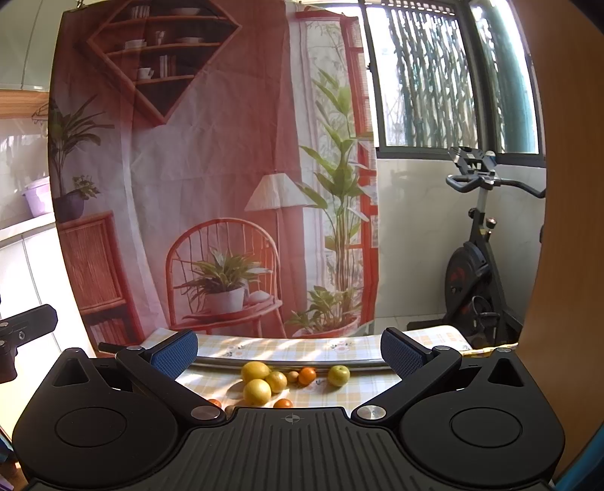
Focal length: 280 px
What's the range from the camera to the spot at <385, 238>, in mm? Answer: 1516 millimetres.
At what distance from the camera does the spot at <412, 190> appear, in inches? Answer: 56.3 inches.
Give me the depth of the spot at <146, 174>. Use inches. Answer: 28.6 inches.
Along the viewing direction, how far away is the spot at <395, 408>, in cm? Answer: 5.9 centimetres.
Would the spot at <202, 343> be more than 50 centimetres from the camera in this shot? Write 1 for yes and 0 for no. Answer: 1
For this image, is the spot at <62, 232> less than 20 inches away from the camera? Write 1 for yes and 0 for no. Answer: 0
